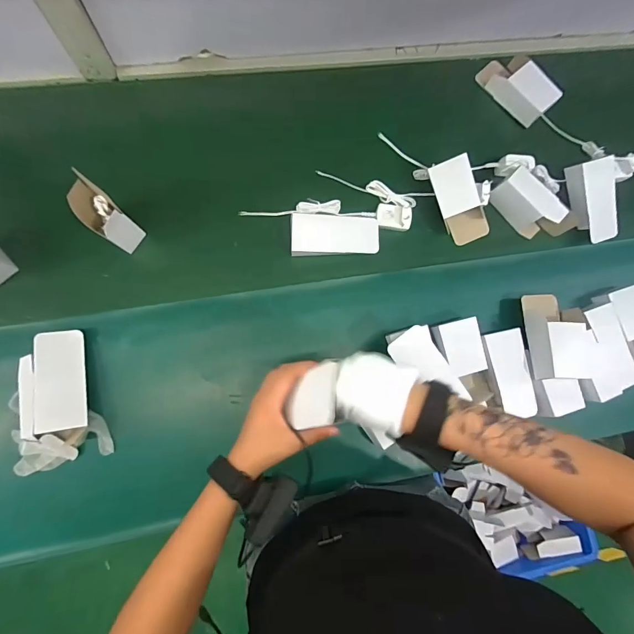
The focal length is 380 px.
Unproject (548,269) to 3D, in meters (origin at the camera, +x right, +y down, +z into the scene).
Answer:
(0.415, -0.086, 0.675)

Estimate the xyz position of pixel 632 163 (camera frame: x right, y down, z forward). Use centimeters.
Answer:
(58.6, -28.5, 70.0)

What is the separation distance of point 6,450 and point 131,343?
0.791ft

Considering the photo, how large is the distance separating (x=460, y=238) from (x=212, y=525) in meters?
0.590

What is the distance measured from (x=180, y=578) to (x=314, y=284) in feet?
1.383

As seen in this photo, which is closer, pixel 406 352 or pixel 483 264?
pixel 406 352

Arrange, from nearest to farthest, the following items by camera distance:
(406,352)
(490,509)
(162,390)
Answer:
(406,352) → (162,390) → (490,509)

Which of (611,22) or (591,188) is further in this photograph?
(611,22)

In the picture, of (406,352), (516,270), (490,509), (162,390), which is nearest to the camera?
(406,352)

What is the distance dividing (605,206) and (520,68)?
0.299 m

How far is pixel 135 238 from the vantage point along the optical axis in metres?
0.602

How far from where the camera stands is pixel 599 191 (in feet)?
2.194

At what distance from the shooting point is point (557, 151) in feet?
2.333

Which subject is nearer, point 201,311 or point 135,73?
point 201,311

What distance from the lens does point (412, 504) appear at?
0.438 m

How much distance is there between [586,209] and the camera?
2.216ft

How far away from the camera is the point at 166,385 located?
0.605 metres

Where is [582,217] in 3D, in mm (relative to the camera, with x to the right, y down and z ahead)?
(482, -182, 685)

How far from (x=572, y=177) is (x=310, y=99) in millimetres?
523

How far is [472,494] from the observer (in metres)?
1.062

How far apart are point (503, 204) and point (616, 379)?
1.133 feet

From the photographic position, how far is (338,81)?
749mm

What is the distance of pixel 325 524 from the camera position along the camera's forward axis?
0.423 metres
